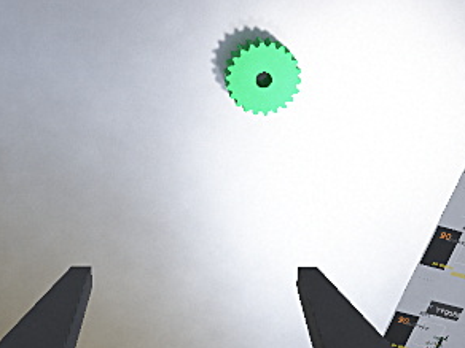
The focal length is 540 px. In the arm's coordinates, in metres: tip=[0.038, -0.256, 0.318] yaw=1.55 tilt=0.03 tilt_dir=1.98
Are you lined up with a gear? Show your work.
Gear: pixel (271, 85)
Where the gripper would land: (186, 48)
Error right in the picture ~ 0.054 m
Error up in the picture ~ -0.020 m
Picture right, in the arm's axes = (cos(yaw), sin(yaw)) = (cos(1.55), sin(1.55)) = (0.021, 1.000)
Picture up, in the arm's axes = (-sin(yaw), cos(yaw)) = (-1.000, 0.021)
Move = error right * picture right + error up * picture up = 0.054 * (0.021, 1.000) + (-0.020) * (-1.000, 0.021) = (0.021, 0.054) m
New position = tip + move = (0.038, -0.256) + (0.021, 0.054) = (0.059, -0.202) m
Length of the move = sqrt(0.021**2 + 0.054**2) = 0.058 m
Lined up (within 0.02 m)? 0.058 >= 0.02, so no
